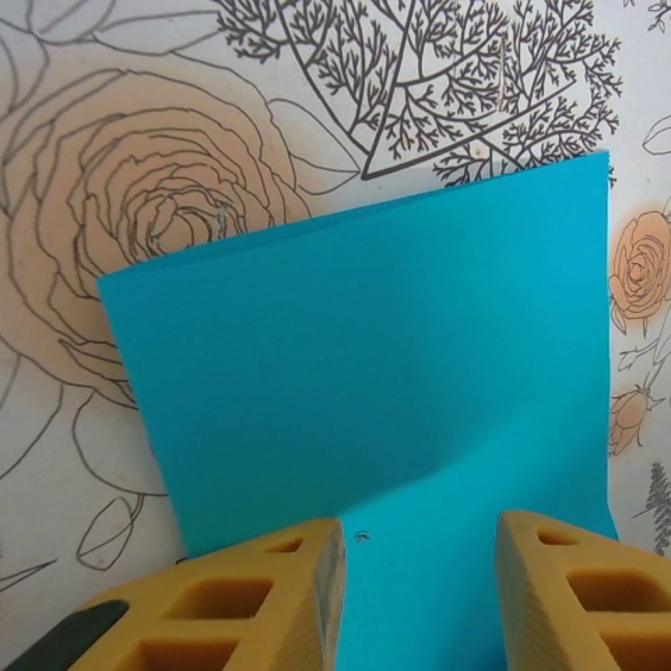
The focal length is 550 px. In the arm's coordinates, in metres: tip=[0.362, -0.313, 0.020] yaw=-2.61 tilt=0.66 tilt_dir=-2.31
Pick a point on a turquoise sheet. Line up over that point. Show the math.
Turquoise sheet: at (373, 379)
Spot straight below the gripper: (391, 518)
Error right in the picture ~ -0.003 m
Error up in the picture ~ 0.028 m
Picture right, in the arm's axes = (cos(yaw), sin(yaw)) = (cos(-2.61), sin(-2.61)) = (-0.862, -0.507)
Picture up, in the arm's axes = (-sin(yaw), cos(yaw)) = (0.507, -0.862)
Move = error right * picture right + error up * picture up = -0.003 * (-0.862, -0.507) + 0.028 * (0.507, -0.862) = (0.017, -0.023) m
Goal = tip + move = (0.362, -0.313) + (0.017, -0.023) = (0.379, -0.336) m
Length of the move = sqrt(0.017**2 + (-0.023)**2) = 0.029 m
Already lined up (within 0.02 m)? 0.029 >= 0.02, so no
